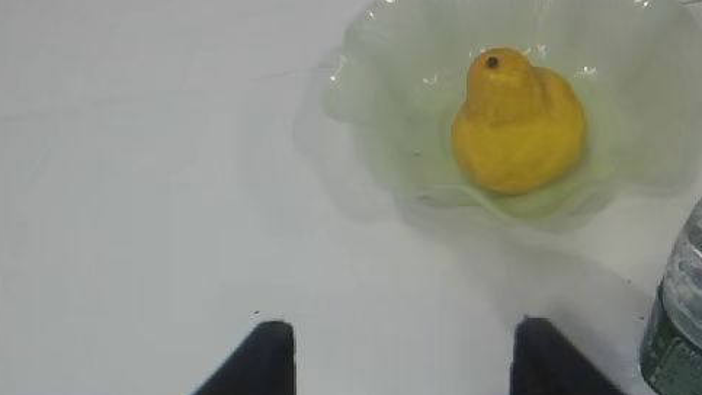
**Question:** Quick check: width of the yellow pear at [515, 122] (inches)? No need to be exact.
**Answer:** 3

